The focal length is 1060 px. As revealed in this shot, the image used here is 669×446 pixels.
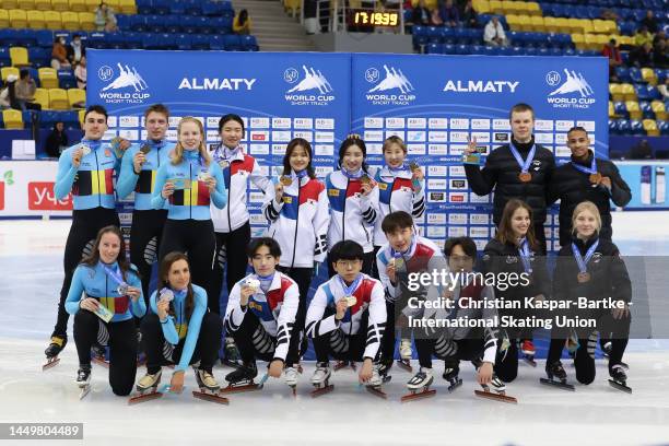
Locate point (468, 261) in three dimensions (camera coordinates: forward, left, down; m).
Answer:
(7.20, -0.91, 0.26)

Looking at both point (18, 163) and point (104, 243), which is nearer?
point (104, 243)

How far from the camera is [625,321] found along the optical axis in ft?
23.3

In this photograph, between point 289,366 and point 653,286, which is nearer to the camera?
point 289,366

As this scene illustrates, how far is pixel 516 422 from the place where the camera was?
626 centimetres

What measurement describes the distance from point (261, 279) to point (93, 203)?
1564 mm

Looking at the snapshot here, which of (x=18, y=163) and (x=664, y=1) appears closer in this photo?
(x=18, y=163)

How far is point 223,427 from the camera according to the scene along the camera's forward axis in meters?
6.03

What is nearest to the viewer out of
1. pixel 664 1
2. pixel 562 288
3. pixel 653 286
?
pixel 562 288

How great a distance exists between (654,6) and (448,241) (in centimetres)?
2693

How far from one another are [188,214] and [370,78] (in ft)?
6.16

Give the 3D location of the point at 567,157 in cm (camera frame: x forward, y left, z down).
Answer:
(846, -187, -52)

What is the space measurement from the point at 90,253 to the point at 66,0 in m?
18.1

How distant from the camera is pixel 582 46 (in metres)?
28.6

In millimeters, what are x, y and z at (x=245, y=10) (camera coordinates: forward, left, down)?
(24953, 2101, -5013)

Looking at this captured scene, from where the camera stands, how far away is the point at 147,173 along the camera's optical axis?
7844 mm

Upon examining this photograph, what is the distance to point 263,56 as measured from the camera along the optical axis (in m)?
8.40

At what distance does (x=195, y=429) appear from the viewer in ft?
19.7

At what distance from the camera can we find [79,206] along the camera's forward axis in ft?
25.7

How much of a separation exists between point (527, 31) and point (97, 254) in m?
23.6

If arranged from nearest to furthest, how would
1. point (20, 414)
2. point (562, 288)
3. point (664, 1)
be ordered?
point (20, 414)
point (562, 288)
point (664, 1)

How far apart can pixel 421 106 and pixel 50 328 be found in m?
3.84

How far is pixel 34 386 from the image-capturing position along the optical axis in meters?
7.06
